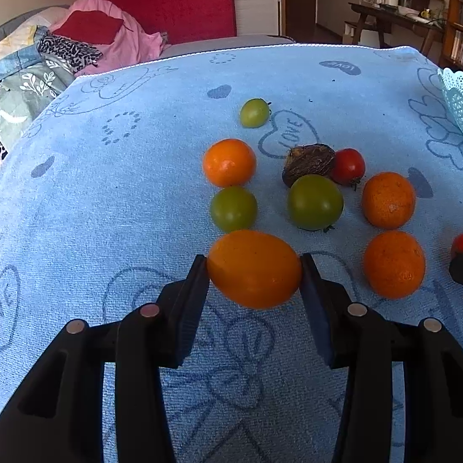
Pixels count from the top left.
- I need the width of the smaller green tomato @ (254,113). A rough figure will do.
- The width across the smaller green tomato @ (254,113) works out to 1 inch.
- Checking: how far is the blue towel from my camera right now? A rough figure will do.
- The distance between the lens and the blue towel is 7 inches.
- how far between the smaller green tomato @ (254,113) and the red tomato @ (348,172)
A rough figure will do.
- The smaller green tomato @ (254,113) and the red tomato @ (348,172) are 4 inches apart.
